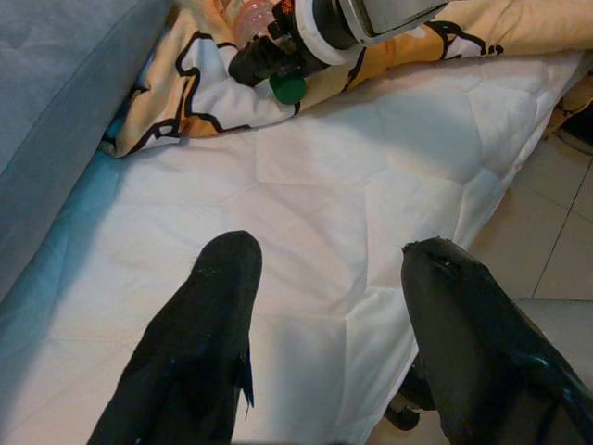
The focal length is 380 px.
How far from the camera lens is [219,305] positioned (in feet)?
0.225

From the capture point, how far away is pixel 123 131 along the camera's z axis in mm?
300

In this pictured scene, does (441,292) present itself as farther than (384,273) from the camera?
No

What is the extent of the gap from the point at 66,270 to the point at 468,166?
0.359 meters

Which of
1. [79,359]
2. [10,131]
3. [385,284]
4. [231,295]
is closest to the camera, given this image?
[231,295]

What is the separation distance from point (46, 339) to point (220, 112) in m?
0.210

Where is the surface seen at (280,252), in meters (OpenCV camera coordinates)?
(-0.016, 0.020, 0.293)

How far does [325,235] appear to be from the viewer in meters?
0.307

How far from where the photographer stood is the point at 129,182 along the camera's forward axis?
0.309m

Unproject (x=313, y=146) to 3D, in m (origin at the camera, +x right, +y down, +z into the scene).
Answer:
(0.011, -0.072, 0.341)

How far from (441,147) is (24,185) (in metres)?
0.331

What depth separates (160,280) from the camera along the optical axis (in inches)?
10.75

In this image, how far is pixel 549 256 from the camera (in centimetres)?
98.1

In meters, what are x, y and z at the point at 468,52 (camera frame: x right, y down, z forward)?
(0.179, -0.187, 0.402)

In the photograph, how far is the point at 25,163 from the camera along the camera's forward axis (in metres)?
0.205

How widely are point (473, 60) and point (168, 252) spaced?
0.386m

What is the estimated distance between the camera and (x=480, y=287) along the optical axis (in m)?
0.072

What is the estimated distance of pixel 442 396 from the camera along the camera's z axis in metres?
0.075

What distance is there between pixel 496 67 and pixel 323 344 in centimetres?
37.0

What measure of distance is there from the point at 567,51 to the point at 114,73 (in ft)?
1.755

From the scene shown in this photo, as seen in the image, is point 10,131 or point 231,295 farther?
point 10,131

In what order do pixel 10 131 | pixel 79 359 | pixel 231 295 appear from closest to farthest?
1. pixel 231 295
2. pixel 10 131
3. pixel 79 359

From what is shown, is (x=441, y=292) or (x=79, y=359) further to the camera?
(x=79, y=359)
